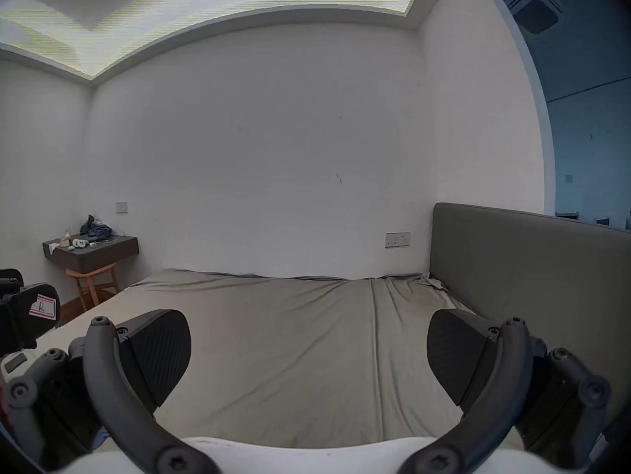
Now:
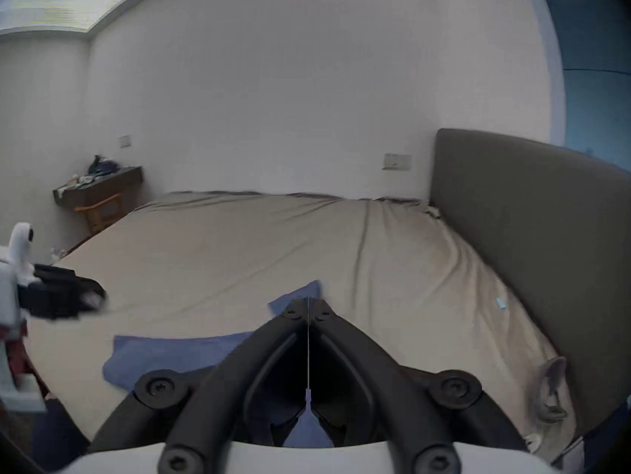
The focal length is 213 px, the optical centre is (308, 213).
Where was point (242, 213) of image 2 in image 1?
[249, 300]
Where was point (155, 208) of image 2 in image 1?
[155, 287]
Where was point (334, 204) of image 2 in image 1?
[341, 287]
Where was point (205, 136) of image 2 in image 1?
[207, 215]
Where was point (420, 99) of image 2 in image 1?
[416, 177]
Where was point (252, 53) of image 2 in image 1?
[256, 134]
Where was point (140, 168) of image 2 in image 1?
[136, 239]
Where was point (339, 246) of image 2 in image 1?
[356, 335]
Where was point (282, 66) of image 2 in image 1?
[285, 149]
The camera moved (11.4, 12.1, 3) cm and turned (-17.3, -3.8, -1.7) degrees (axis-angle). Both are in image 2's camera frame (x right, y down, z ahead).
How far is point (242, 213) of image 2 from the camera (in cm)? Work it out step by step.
Same point in image 1: (249, 300)
Lens distortion: too large to triangulate
Estimated depth ≈ 112.6 cm
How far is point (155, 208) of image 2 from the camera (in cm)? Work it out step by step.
Same point in image 1: (155, 287)
Lens distortion: too large to triangulate
Estimated depth ≈ 120.1 cm
